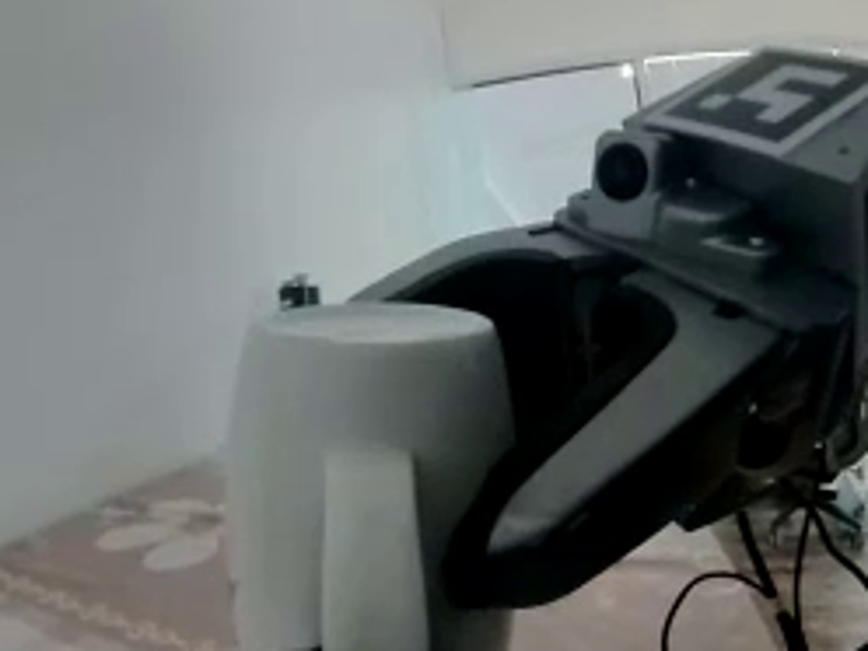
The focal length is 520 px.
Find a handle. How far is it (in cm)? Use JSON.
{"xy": [372, 600], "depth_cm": 8.6}
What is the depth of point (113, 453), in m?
0.59
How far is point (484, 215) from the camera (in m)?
2.81
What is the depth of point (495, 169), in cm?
294.1
